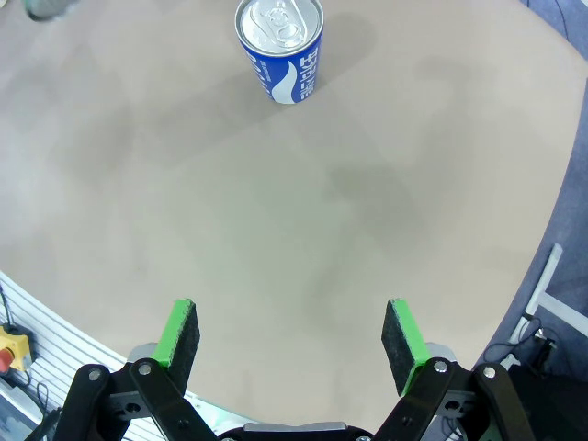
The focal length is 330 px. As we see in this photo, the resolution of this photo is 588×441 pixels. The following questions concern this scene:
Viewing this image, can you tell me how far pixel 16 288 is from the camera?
502 mm

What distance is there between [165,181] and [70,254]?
16.2 centimetres

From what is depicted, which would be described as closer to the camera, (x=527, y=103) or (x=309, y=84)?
(x=309, y=84)

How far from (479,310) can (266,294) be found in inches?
9.65

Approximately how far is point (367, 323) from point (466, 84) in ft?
0.913

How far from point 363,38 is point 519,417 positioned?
13.19 inches

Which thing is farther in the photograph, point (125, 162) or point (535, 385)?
point (535, 385)

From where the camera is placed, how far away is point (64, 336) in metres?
0.515

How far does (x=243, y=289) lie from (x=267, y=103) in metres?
0.190

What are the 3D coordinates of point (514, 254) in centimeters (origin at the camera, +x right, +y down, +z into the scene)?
(25.5, 3.3, 33.1)

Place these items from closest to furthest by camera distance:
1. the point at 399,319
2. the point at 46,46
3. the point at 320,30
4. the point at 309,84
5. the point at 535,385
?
the point at 399,319 < the point at 320,30 < the point at 309,84 < the point at 46,46 < the point at 535,385

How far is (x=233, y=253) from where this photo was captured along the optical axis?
1.101 feet

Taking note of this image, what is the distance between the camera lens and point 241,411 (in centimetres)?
36.9

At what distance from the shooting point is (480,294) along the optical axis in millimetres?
339

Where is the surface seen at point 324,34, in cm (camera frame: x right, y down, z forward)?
(3.0, -19.2, 29.8)

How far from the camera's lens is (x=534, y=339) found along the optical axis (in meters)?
1.207

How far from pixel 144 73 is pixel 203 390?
371mm

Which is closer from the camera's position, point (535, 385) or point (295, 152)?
point (295, 152)

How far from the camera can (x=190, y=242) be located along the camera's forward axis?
13.18 inches

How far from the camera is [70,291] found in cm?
35.2

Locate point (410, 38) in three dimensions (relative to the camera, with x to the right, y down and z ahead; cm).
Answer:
(11.9, -19.5, 29.5)

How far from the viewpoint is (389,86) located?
30.5 centimetres

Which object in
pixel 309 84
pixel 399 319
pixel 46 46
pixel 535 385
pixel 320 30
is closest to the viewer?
pixel 399 319
